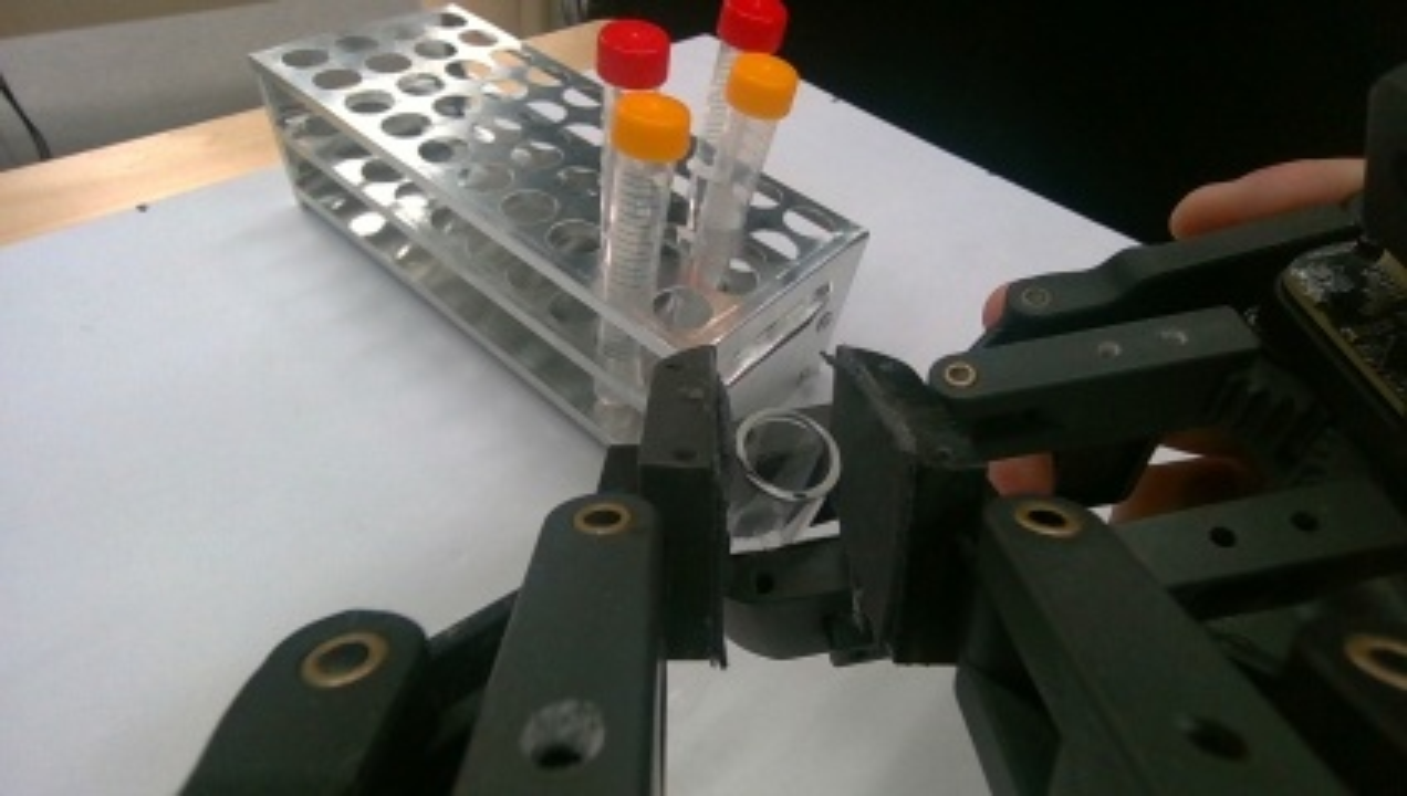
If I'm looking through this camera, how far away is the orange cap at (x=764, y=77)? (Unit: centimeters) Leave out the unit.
20.9
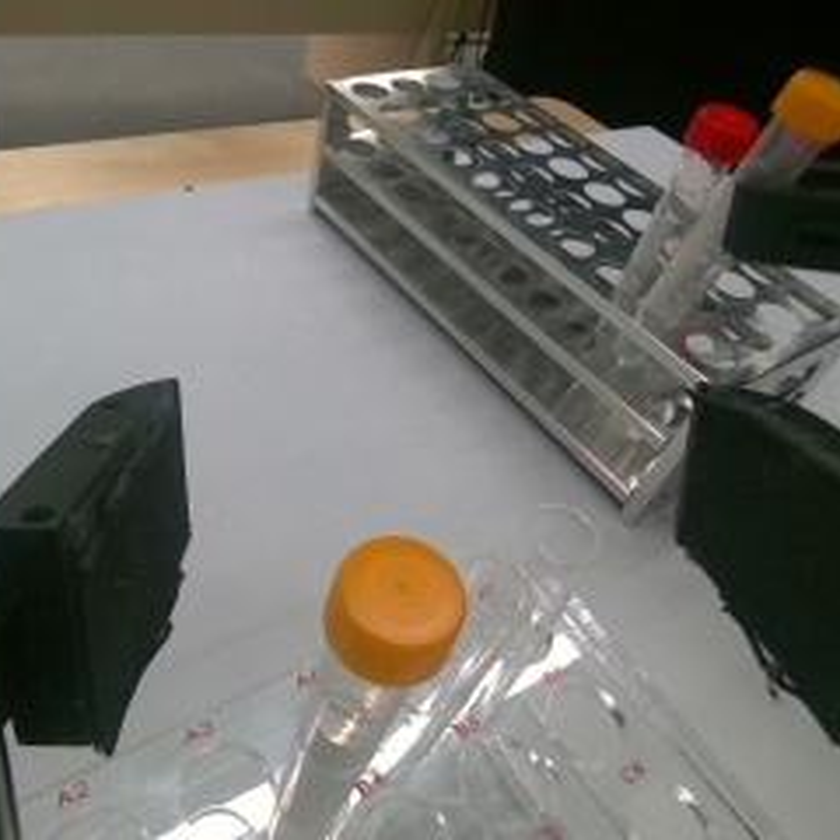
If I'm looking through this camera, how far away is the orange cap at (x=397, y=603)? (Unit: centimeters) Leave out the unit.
11.3
